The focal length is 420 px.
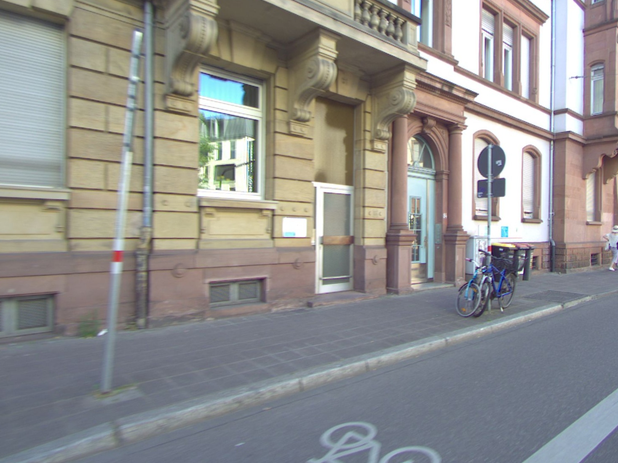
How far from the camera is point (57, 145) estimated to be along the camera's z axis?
5668 millimetres

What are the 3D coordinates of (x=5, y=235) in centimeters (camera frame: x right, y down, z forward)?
(-358, 5, 514)

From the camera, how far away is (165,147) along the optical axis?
240 inches

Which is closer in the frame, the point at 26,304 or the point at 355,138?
the point at 26,304

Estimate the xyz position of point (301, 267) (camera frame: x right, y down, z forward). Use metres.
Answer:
(-0.12, 0.62, 7.52)

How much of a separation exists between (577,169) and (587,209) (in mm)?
1689

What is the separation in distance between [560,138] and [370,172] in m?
9.80

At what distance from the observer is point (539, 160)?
14.2m

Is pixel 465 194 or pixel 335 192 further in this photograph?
pixel 465 194

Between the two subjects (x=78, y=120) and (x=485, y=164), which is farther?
(x=485, y=164)

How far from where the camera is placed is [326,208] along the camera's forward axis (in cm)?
833

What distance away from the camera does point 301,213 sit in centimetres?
761

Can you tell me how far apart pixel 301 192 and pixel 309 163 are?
1.82 feet

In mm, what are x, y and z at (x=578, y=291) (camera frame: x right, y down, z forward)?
(6287, 1349, 9473)

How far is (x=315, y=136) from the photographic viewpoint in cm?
814

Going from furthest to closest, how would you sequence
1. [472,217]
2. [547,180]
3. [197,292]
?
[547,180] → [472,217] → [197,292]

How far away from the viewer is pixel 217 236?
662cm

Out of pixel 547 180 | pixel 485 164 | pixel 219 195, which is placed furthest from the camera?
pixel 547 180

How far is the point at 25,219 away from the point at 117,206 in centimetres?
103

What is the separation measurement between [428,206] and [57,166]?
8038 mm

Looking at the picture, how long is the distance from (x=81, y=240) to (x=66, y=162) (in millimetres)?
982

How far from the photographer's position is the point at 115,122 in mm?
5816

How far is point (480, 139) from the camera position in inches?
474
